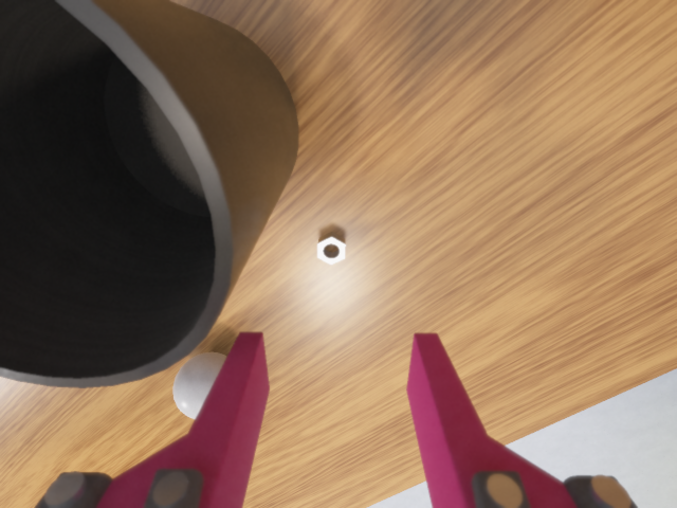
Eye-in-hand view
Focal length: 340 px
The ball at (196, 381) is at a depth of 0.17 m.
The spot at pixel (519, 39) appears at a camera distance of 0.13 m.
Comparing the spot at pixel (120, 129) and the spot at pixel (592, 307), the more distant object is the spot at pixel (592, 307).
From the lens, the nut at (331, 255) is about 0.17 m away.
